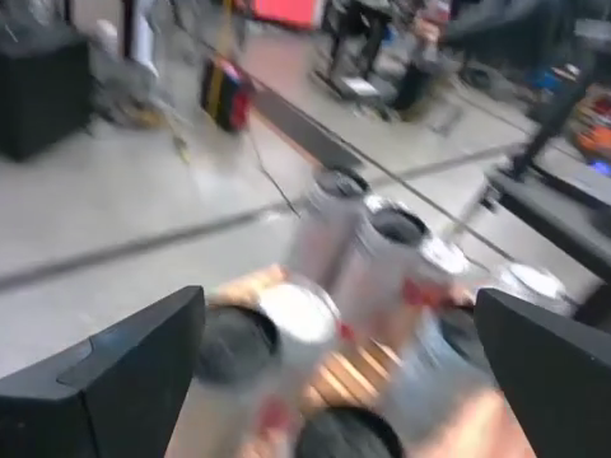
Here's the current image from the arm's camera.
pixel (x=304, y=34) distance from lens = 545.1 cm
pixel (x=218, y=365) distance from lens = 19.2 cm
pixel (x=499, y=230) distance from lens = 302.6 cm
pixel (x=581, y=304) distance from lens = 88.8 cm
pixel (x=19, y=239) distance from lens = 169.6 cm
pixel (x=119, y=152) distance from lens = 240.2 cm
